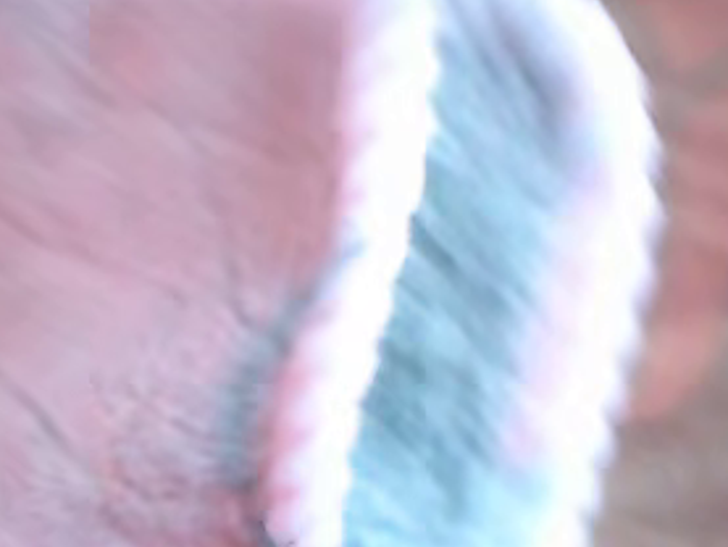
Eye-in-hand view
(1) Relative to the camera, is the hem at <382, 159> farther off than the point at <74, 64>? (yes/no)
Solution: no
(2) Give me the depth of the point at <38, 48>. No need to be exact.
Solution: 17 centimetres
(3) Is the point at <332, 17> out past 10 centimetres from the camera? (yes/no)
Solution: yes
(4) Tell me the distance between the camera and the point at <88, 211>. No need to be exact.
Solution: 17 centimetres
(5) How far is the point at <24, 266> from where the picture was taken? No need to be exact.
Solution: 17 centimetres
(6) Give an estimate of the distance between the hem at <382, 159> and the point at <74, 64>. No need to be exact.
Solution: 5 centimetres
